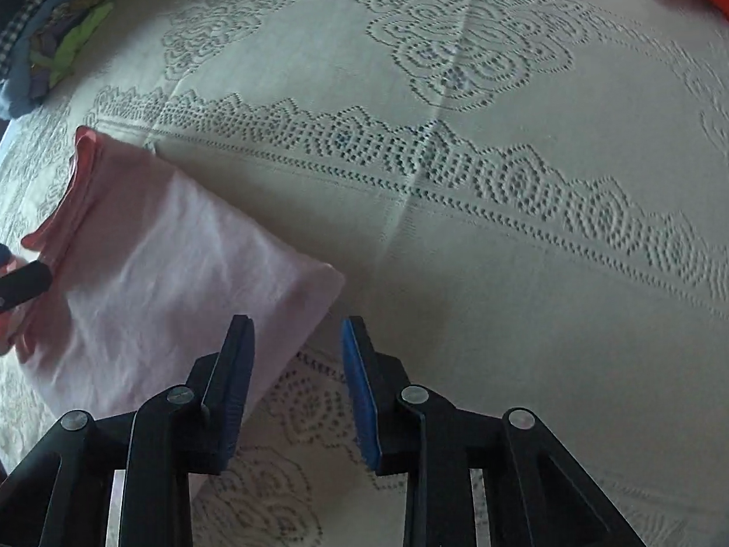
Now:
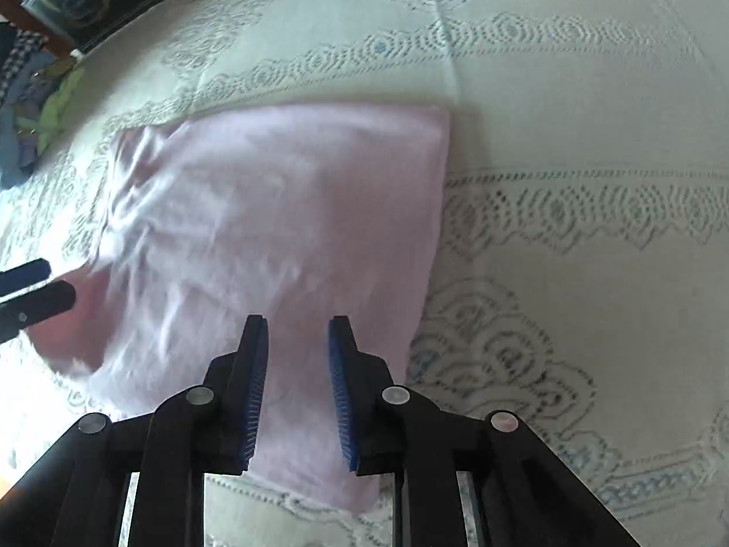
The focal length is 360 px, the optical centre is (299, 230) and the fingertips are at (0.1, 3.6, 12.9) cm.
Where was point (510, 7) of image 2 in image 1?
[539, 138]
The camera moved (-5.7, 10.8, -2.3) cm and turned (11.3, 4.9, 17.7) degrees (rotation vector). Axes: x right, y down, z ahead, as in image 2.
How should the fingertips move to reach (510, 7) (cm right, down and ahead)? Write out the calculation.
Same point in image 1: (539, 138)
Lens distortion: too large to triangulate
Estimated depth ≈ 18.0 cm
Right of the camera ≈ 14.5 cm
Down from the camera ≈ -15.4 cm
From the fingertips = (right, down, depth) - fingertips = (14.5, -15.4, 18.0) - (0.1, 3.6, 12.9) = (14.4, -19.0, 5.1) cm
Between the fingers? no
